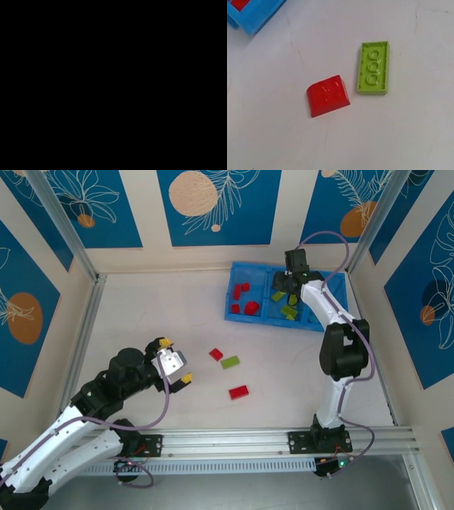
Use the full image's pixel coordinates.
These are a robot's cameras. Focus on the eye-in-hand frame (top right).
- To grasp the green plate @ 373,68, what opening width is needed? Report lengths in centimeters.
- 3.2 cm
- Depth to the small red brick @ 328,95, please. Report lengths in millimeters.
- 359 mm
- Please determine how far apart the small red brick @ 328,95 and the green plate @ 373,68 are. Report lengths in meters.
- 0.060 m
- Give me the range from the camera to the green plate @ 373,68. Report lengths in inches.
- 14.2 in
